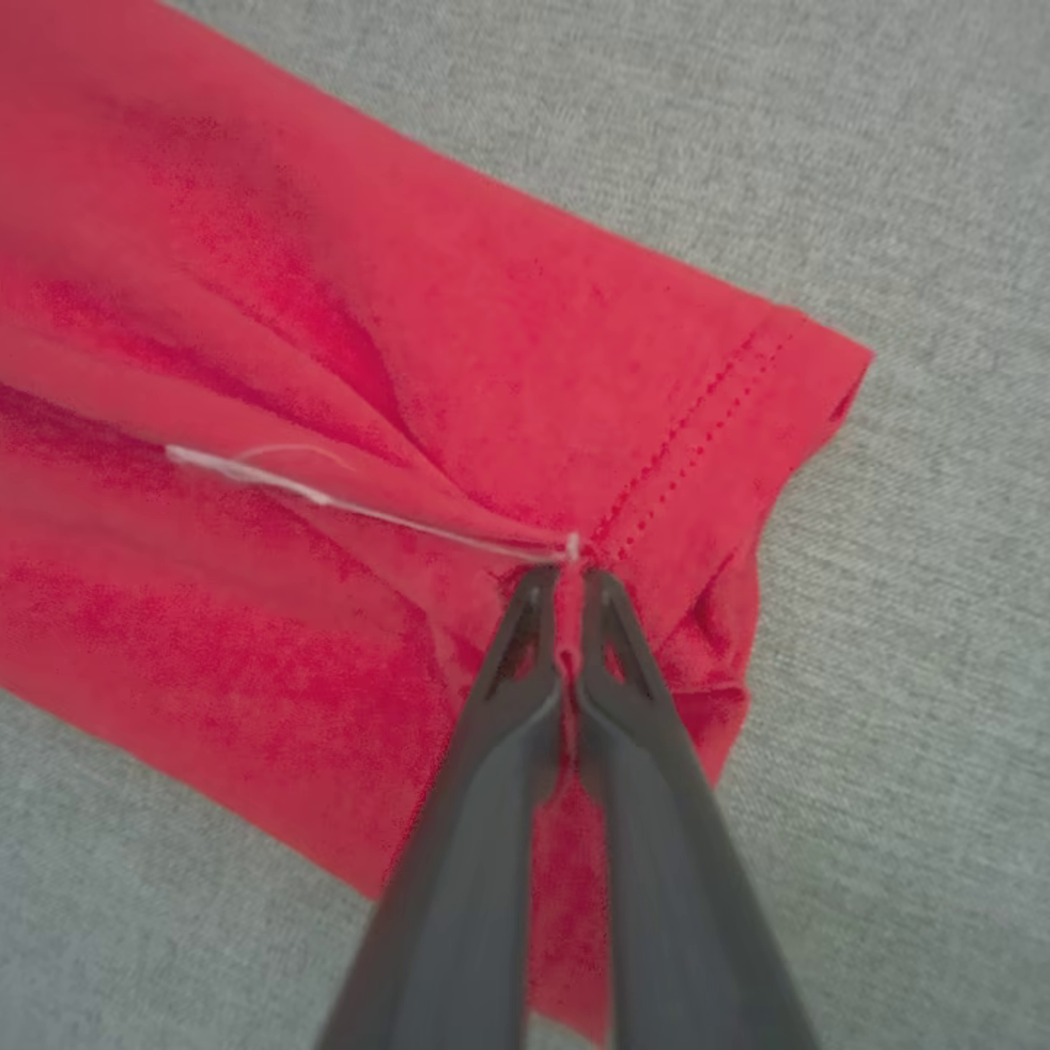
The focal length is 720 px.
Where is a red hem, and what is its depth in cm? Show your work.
Position in the image: (689, 438)
Edges: (637, 578), (830, 333)
Apparent size = sqrt((830 - 637)^2 + (578 - 333)^2) = 312 px
Physical size: about 5.1 cm
Distance from the camera = focal length * physical size / apparent size = 720 * 5.1 / 312 = 11.8 cm
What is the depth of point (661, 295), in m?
0.119
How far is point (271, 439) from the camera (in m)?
0.119
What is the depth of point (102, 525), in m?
0.132
